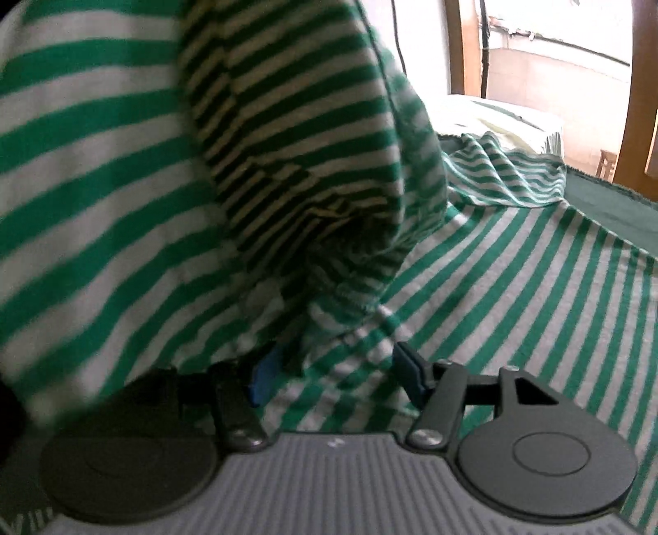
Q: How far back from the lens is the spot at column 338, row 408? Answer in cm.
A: Maybe 15.5 cm.
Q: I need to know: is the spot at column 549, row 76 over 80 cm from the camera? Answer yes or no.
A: yes
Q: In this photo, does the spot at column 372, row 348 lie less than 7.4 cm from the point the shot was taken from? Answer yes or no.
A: no
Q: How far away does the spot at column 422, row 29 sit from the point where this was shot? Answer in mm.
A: It's roughly 834 mm from the lens.
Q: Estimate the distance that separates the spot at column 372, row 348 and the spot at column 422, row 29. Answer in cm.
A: Roughly 119.3 cm.
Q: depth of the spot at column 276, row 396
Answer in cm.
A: I'd estimate 16.6 cm.
